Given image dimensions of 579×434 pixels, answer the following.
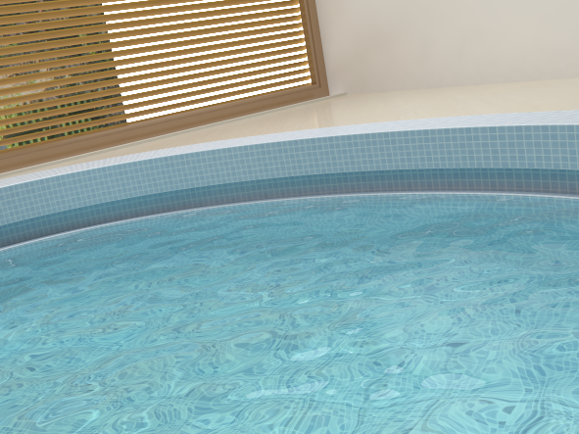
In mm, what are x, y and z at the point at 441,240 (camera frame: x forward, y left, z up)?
(3500, -616, -96)

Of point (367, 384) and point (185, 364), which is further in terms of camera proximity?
point (185, 364)

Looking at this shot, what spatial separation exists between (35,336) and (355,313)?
1.17 meters

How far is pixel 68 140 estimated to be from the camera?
6.51 m

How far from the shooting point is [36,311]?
11.4 feet

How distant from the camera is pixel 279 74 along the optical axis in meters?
8.11

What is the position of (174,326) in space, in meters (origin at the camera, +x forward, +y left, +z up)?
(2.98, 0.39, -0.38)

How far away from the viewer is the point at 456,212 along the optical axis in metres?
3.94

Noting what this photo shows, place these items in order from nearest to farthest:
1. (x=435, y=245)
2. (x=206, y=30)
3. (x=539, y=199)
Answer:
(x=435, y=245) < (x=539, y=199) < (x=206, y=30)

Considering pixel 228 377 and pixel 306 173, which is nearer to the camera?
pixel 228 377

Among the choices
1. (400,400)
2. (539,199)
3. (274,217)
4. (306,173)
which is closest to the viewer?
(400,400)

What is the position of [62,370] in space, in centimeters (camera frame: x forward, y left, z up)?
(273, 71, -48)

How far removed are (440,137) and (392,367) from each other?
85.9 inches

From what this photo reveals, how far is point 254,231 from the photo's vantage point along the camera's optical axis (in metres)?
4.23

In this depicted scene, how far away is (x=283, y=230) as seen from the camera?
415cm

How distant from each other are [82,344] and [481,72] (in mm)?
4790

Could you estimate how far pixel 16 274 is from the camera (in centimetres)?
416

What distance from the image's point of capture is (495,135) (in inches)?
160

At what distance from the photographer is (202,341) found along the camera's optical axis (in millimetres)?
2780

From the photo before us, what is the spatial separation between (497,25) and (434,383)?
5051 mm

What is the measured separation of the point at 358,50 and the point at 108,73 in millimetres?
2230

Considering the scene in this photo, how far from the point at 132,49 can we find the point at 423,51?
2.37m

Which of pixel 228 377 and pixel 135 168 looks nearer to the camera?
pixel 228 377
